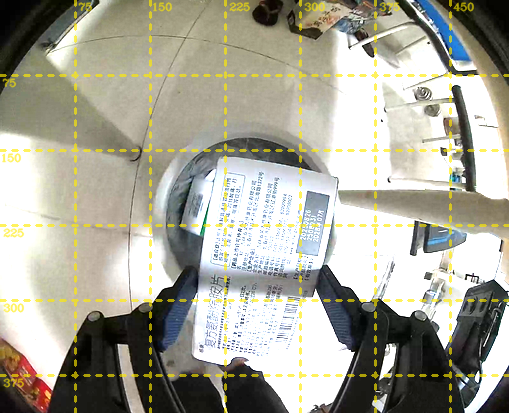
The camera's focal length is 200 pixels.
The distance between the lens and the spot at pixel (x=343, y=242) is 70.3 cm.
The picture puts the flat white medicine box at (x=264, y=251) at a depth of 11.5 cm.
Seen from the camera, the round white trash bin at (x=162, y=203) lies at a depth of 27.4 cm.
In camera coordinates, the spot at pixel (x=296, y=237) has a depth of 11.4 cm.
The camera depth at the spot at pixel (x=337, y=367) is 84.0 cm.
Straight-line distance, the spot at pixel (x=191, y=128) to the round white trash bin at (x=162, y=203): 32.6 cm.
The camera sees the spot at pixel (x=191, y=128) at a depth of 49.9 cm.
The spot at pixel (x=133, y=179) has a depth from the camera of 45.7 cm.
